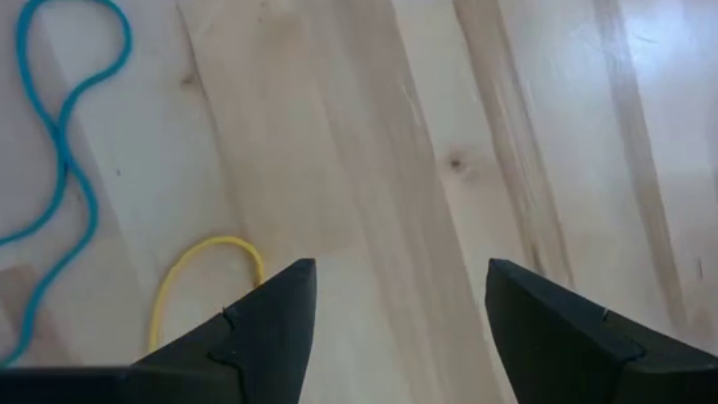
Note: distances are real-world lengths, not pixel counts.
Please estimate how far the point at (322, 223) lies from the point at (242, 151).

I'd say 0.04 m.

How far are the point at (79, 93) and the point at (629, 403) from each other?

Straight line: 0.18 m.

How much is the distance from the point at (306, 54) to the point at (431, 251)?

Roughly 0.10 m in a straight line.

For this image, determine the depth of the point at (629, 403).

Looks like 0.06 m.

Check which of the point at (79, 93) and the point at (431, 251) is farther from the camera.

The point at (431, 251), I'd say.

